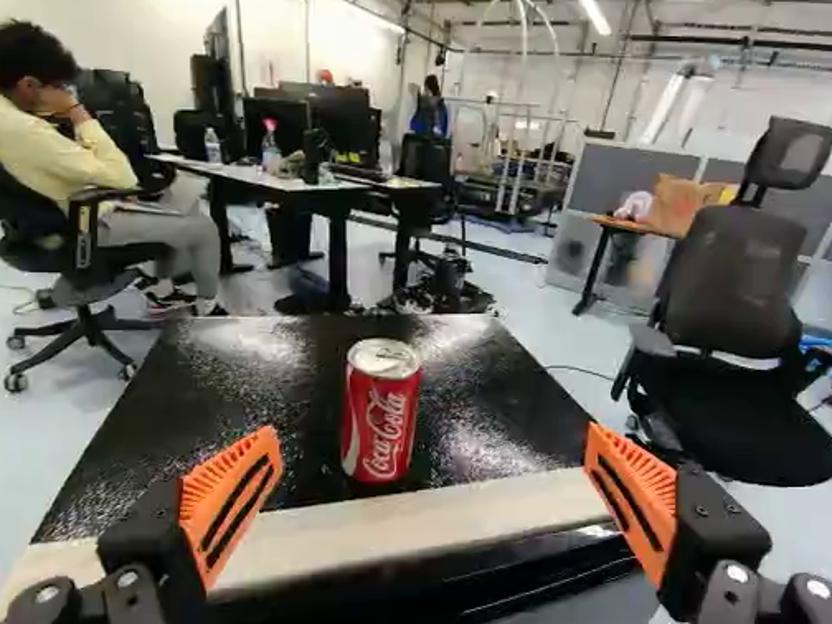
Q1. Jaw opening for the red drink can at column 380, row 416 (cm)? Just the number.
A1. 5.3

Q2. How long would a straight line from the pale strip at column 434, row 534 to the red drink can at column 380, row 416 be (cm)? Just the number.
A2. 9.2

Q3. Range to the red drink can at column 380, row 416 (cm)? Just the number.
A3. 29.0

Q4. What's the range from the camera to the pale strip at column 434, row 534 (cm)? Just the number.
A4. 28.1

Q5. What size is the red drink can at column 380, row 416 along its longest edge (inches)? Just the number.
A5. 4.6

